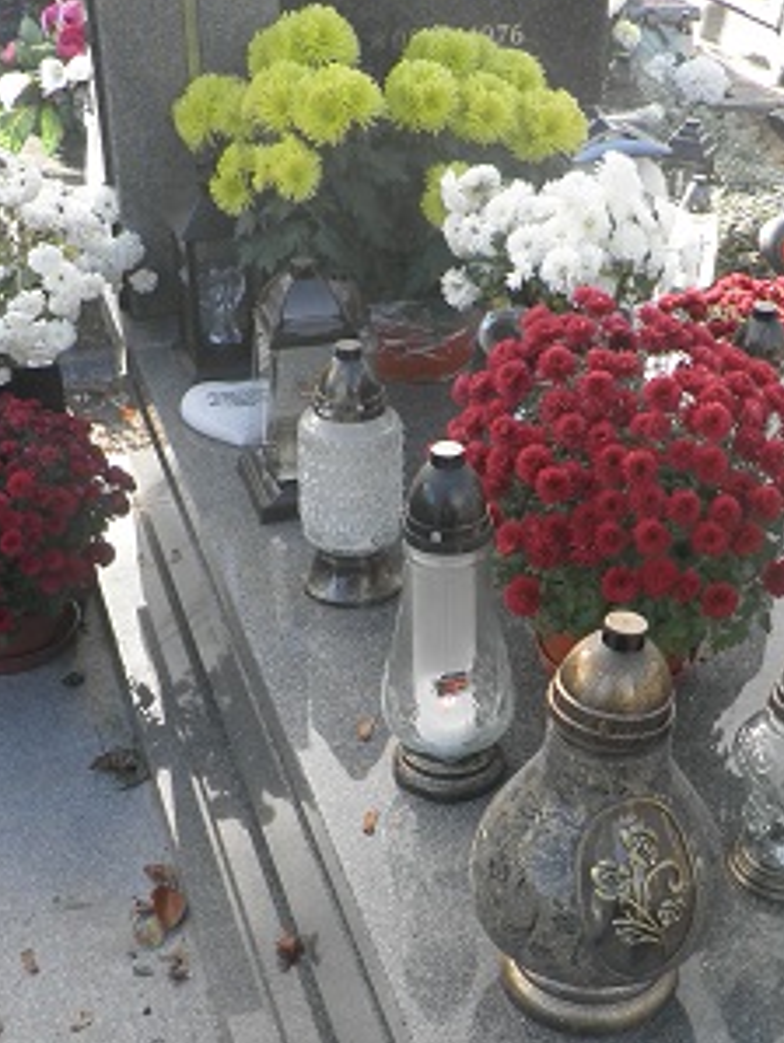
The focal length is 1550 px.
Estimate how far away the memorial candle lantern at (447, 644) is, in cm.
145.4
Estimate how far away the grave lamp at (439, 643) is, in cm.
145.4
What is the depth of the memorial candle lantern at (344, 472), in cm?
175.3
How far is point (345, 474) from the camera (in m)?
1.69
